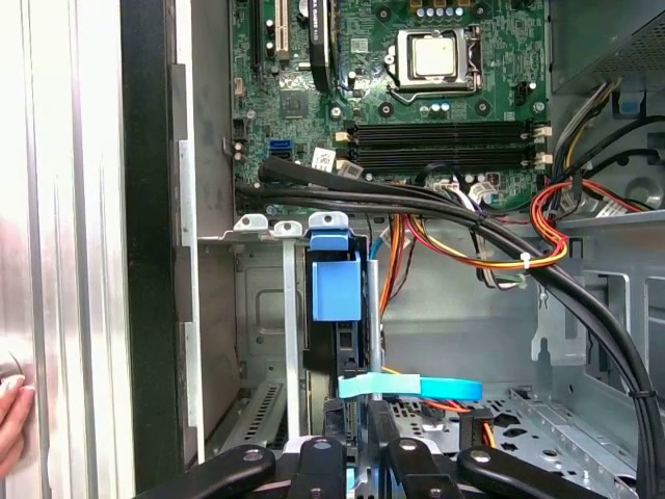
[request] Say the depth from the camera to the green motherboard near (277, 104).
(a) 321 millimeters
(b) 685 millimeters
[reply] a
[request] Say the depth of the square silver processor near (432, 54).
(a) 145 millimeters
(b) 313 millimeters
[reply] b
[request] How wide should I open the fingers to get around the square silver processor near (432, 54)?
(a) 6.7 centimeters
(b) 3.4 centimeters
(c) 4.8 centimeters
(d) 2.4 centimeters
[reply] b
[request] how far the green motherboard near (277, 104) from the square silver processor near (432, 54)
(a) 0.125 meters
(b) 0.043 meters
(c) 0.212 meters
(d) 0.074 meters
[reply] a
